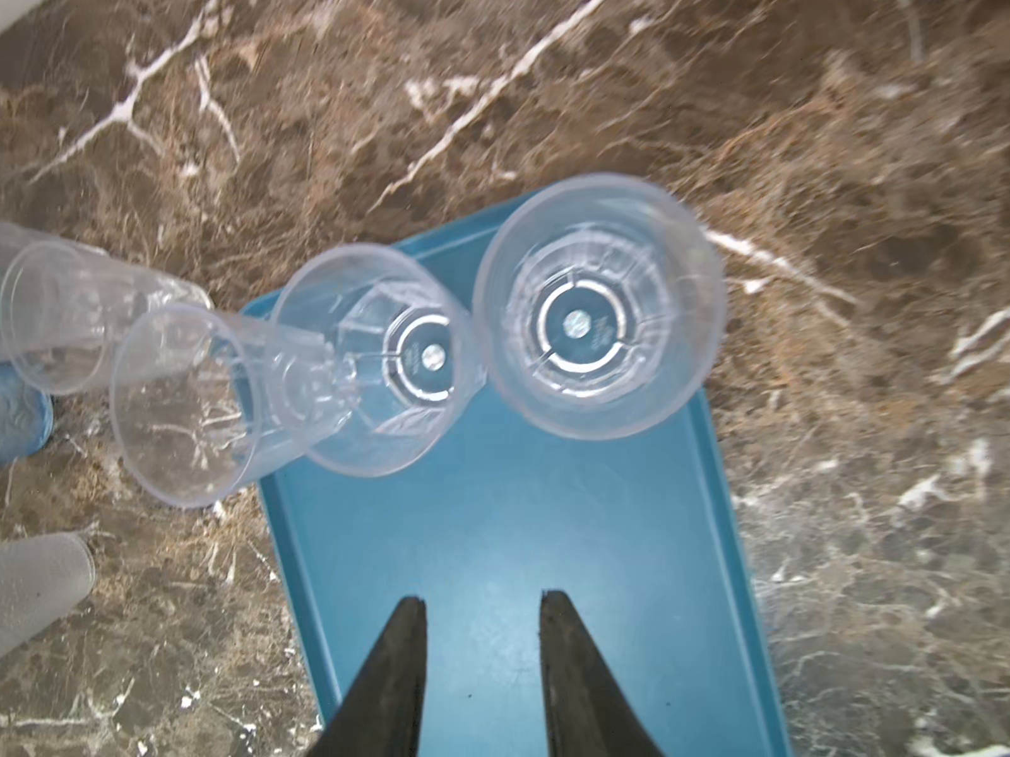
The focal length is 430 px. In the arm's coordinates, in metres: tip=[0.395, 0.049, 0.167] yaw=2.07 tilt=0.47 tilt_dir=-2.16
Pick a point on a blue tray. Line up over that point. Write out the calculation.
Blue tray: at (524, 511)
Where the gripper would land: (544, 457)
Gap right in the picture ≈ -0.012 m
Gap up in the picture ≈ -0.030 m
Picture right, in the arm's axes = (cos(yaw), sin(yaw)) = (cos(2.07), sin(2.07)) = (-0.479, 0.878)
Picture up, in the arm's axes = (-sin(yaw), cos(yaw)) = (-0.878, -0.479)
Move = gap right × picture right + gap up × picture up = -0.012 × (-0.479, 0.878) + (-0.030) × (-0.878, -0.479) = (0.032, 0.004) m
Target = tip + move = (0.395, 0.049) + (0.032, 0.004) = (0.427, 0.053) m
Length of the move = √(0.032² + 0.004²) = 0.032 m
Lined up before moving (within 0.02 m)? 0.032 ≥ 0.02, so no
